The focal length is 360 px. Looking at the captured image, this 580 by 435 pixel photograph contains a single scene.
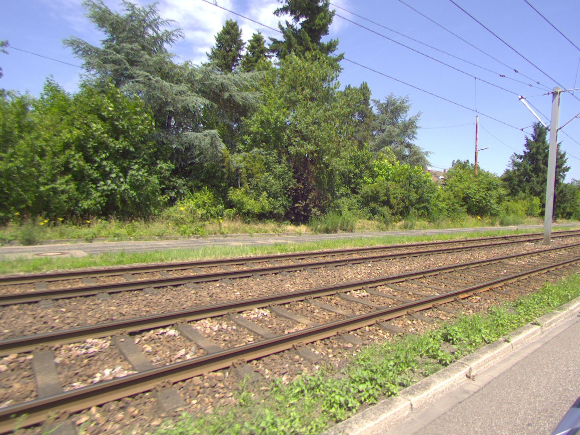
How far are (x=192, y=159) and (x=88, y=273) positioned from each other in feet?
36.8

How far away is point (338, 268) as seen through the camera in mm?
8768

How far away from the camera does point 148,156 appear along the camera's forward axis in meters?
17.3

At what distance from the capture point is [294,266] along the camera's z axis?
8459 mm

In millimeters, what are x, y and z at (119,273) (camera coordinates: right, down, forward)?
(-3480, 1107, 7551)

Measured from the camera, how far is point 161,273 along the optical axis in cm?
780

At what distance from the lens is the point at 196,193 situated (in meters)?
18.2

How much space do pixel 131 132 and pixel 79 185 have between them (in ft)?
9.89

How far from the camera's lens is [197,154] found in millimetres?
19160

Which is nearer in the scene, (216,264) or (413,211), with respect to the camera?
(216,264)

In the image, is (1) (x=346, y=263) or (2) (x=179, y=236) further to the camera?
(2) (x=179, y=236)

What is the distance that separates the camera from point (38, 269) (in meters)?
7.63

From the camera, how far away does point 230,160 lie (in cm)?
1905

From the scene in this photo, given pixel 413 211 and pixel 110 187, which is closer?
pixel 110 187

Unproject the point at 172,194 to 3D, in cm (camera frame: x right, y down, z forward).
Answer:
(-567, -107, 1771)

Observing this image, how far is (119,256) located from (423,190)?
25116 mm

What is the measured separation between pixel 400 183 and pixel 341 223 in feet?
30.0

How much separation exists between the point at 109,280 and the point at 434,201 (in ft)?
89.9

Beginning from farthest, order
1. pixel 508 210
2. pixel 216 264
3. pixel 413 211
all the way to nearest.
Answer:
pixel 508 210, pixel 413 211, pixel 216 264

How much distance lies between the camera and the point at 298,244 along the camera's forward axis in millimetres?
12700

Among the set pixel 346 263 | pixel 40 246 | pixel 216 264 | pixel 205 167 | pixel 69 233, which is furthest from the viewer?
pixel 205 167

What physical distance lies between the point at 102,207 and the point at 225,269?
9.73 m

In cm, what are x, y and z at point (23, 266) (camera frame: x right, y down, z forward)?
(-542, 96, 761)
